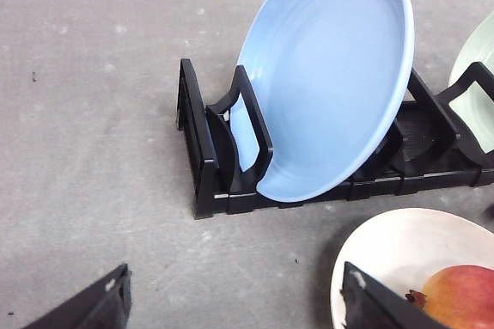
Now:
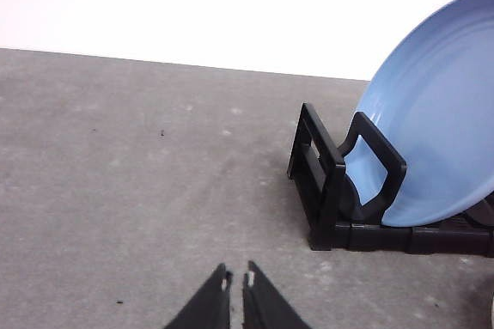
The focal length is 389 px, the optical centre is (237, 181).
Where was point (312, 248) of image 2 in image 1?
[195, 218]
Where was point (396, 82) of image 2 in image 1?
[279, 25]
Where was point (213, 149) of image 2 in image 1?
[95, 97]
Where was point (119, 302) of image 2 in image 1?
[10, 314]
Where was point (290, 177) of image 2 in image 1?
[179, 128]
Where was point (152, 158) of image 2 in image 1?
[25, 120]
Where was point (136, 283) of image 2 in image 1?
[24, 289]
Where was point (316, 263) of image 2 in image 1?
[198, 234]
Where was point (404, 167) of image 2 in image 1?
[270, 149]
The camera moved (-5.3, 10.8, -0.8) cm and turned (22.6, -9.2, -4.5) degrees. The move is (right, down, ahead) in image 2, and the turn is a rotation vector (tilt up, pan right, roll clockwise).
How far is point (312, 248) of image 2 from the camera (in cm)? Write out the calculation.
In image 1: (195, 218)
Lens distortion: small
With the camera's turn undone = (195, 218) rotated by (-22.6, 9.2, 4.5) degrees = (247, 386)
Parallax in y = 386 - 248 = 138 px
Pixels from centre = 386 - 181 = 205 px
Depth = (focal length · move down - pixels from centre · move ahead) / parallax = (389 · 10.8 - 205 · (-0.8)) / 138 = (4201.2 - (-164)) / 138 = 4365.2 / 138 = 31.6 cm
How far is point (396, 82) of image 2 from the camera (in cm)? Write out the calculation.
In image 1: (279, 25)
Lens distortion: small
With the camera's turn undone = (279, 25) rotated by (-22.6, 9.2, 4.5) degrees = (345, 190)
Parallax in y = 190 - 82 = 108 px
Pixels from centre = 190 - 181 = 9 px
Depth = (focal length · move down - pixels from centre · move ahead) / parallax = (389 · 10.8 - 9 · (-0.8)) / 108 = (4201.2 - (-7.2)) / 108 = 4208.4 / 108 = 39.0 cm
